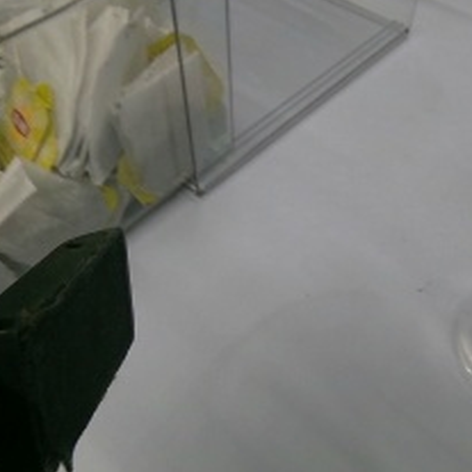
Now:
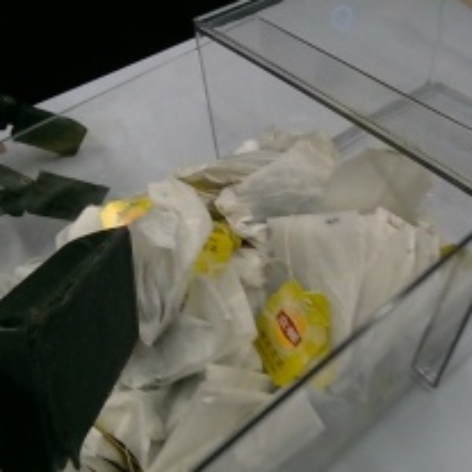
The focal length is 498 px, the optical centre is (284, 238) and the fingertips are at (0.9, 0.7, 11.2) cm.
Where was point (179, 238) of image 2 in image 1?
out of view
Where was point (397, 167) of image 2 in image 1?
out of view
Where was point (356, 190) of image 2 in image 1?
out of view
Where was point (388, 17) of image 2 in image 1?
out of view
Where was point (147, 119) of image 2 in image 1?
out of view
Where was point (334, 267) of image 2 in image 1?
[55, 56]
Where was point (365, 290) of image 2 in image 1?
[88, 73]
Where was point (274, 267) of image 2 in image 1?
[8, 72]
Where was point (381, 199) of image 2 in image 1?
out of view
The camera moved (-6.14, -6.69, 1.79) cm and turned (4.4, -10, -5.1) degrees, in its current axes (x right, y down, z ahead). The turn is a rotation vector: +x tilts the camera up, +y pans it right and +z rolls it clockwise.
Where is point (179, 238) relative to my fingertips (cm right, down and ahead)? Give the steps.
Match in image 1: out of view, so can't triangulate
Estimated depth ~ 15.0 cm
Right of the camera = (x - centre x) * depth / focal length = (179 - 284) * 15.0 / 498 = -3.2 cm
Down from the camera = (y - centre y) * depth / focal length = (238 - 238) * 15.0 / 498 = 0.0 cm
Offset = (right, down, depth) - fingertips = (-3.2, 0.0, 15.0) - (0.9, 0.7, 11.2) = (-4.1, -0.7, 3.8) cm
Between the fingers? no
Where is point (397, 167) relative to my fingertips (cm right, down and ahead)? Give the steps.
Match in image 1: out of view, so can't triangulate
Estimated depth ~ 17.8 cm
Right of the camera = (x - centre x) * depth / focal length = (397 - 284) * 17.8 / 498 = 4.0 cm
Down from the camera = (y - centre y) * depth / focal length = (167 - 238) * 17.8 / 498 = -2.5 cm
Offset = (right, down, depth) - fingertips = (4.0, -2.5, 17.8) - (0.9, 0.7, 11.2) = (3.1, -3.2, 6.6) cm
Between the fingers? no
